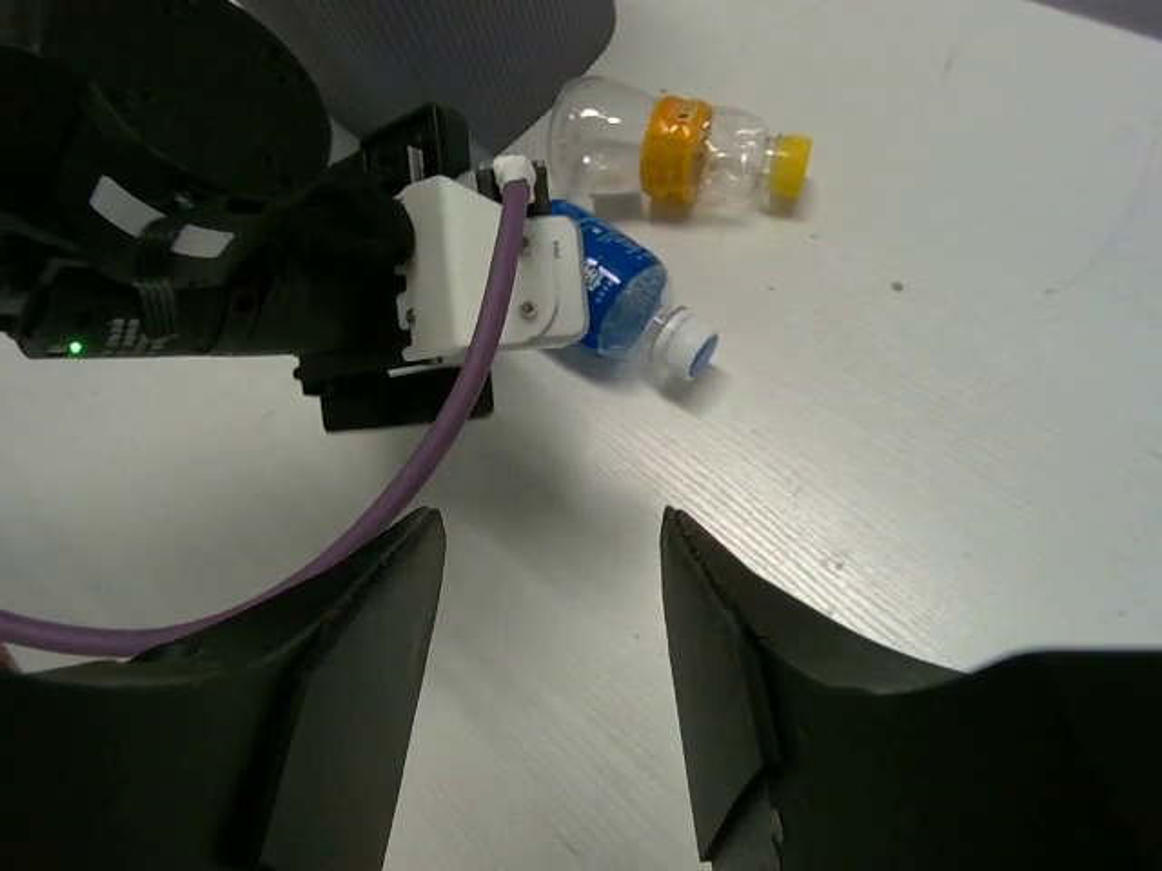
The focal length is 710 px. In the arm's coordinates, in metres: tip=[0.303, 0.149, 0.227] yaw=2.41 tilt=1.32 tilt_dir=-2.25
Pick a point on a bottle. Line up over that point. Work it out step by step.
Bottle: pixel (636, 318)
Spot straight below the gripper: (659, 661)
Gap right in the image: about -0.002 m
Gap up in the image: about 0.173 m
Image right, in the arm's axes = (cos(yaw), sin(yaw)) = (cos(2.41), sin(2.41)) = (-0.744, 0.668)
Image up, in the arm's axes = (-sin(yaw), cos(yaw)) = (-0.668, -0.744)
Move = gap right * image right + gap up * image up = -0.002 * (-0.744, 0.668) + 0.173 * (-0.668, -0.744) = (-0.114, -0.130) m
Goal = tip + move = (0.303, 0.149) + (-0.114, -0.130) = (0.189, 0.019) m
Length of the move = sqrt((-0.114)^2 + (-0.130)^2) = 0.173 m
Lined up before the move (within 0.02 m)? 0.173 >= 0.02, so no
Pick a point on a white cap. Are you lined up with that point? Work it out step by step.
White cap: pixel (683, 349)
Spot straight below the gripper: (659, 661)
Gap right in the image: about 0.022 m
Gap up in the image: about 0.151 m
Image right, in the arm's axes = (cos(yaw), sin(yaw)) = (cos(2.41), sin(2.41)) = (-0.744, 0.668)
Image up, in the arm's axes = (-sin(yaw), cos(yaw)) = (-0.668, -0.744)
Move = gap right * image right + gap up * image up = 0.022 * (-0.744, 0.668) + 0.151 * (-0.668, -0.744) = (-0.117, -0.098) m
Goal = tip + move = (0.303, 0.149) + (-0.117, -0.098) = (0.186, 0.051) m
Length of the move = sqrt((-0.117)^2 + (-0.098)^2) = 0.153 m
Lined up (within 0.02 m)? 0.153 >= 0.02, so no
